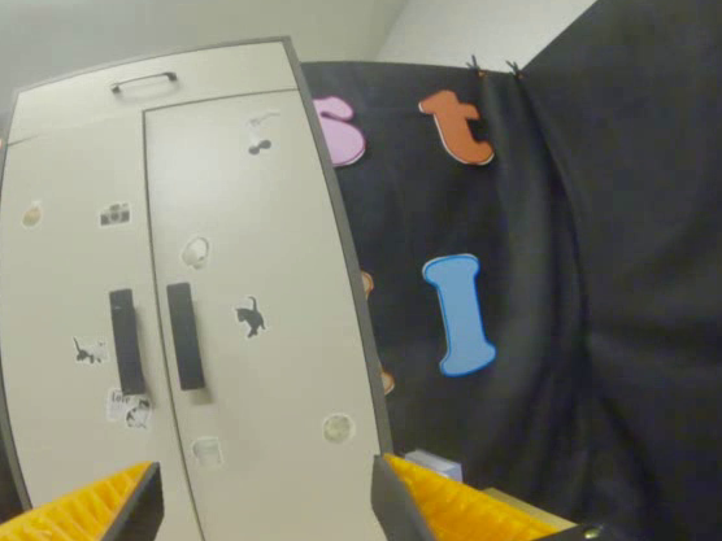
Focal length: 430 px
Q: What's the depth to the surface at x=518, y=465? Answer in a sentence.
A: From where the picture was taken, the surface at x=518, y=465 is about 0.970 meters away.
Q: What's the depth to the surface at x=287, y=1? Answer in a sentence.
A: From where the picture was taken, the surface at x=287, y=1 is about 1.683 meters away.
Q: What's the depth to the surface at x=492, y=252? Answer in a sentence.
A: From where the picture was taken, the surface at x=492, y=252 is about 1.051 meters away.
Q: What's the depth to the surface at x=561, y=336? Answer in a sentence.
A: From where the picture was taken, the surface at x=561, y=336 is about 1.045 meters away.
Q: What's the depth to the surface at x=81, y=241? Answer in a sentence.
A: From where the picture was taken, the surface at x=81, y=241 is about 0.492 meters away.
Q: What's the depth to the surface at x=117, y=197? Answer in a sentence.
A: From where the picture was taken, the surface at x=117, y=197 is about 0.518 meters away.
